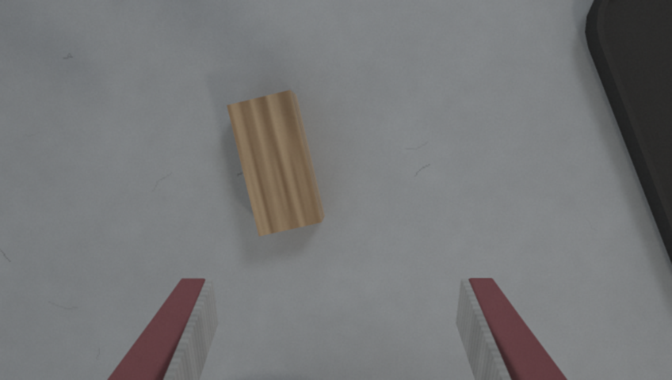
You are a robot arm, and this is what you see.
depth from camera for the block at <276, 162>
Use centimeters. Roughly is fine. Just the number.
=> 20
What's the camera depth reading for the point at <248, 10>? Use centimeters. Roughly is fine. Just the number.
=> 22
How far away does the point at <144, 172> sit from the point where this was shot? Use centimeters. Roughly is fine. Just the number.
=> 22
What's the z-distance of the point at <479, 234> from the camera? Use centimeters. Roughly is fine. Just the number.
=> 22
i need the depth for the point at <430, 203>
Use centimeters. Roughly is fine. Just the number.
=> 22
